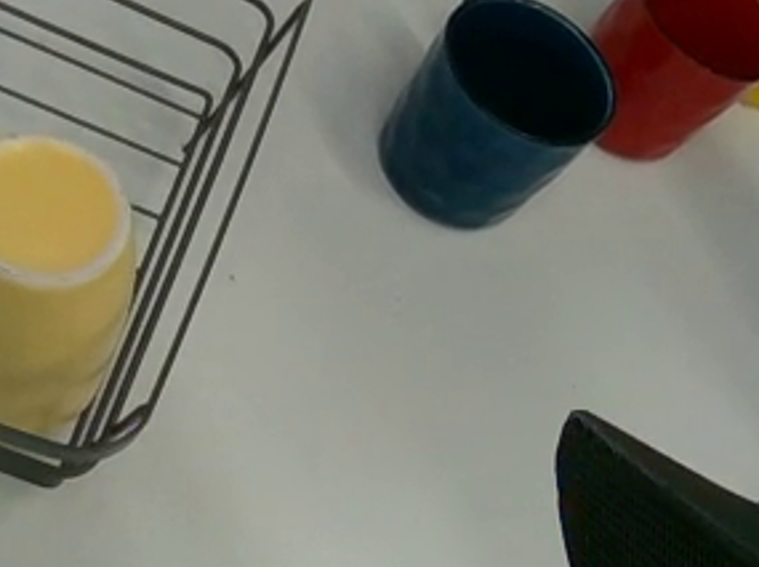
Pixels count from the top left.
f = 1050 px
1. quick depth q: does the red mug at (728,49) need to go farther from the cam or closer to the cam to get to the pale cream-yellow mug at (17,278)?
Closer
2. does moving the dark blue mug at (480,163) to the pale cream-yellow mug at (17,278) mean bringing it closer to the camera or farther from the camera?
Closer
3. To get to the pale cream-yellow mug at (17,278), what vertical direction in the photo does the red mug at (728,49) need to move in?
Down
